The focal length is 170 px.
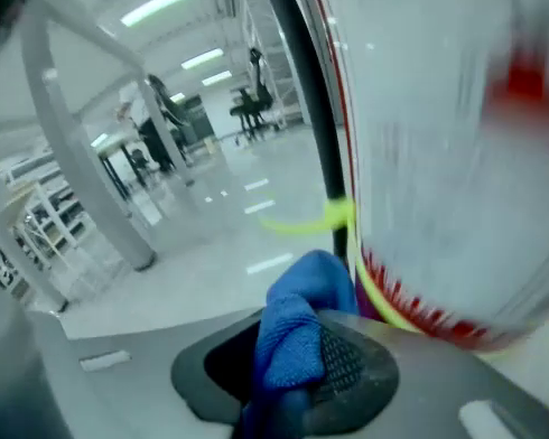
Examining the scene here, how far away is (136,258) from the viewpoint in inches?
13.64

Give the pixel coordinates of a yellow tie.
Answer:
(340,213)

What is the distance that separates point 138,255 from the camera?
1.149ft

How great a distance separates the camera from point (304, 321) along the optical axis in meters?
0.070

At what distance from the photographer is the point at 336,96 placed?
0.885 metres

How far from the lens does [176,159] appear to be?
89.0cm

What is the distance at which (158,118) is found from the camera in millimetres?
764
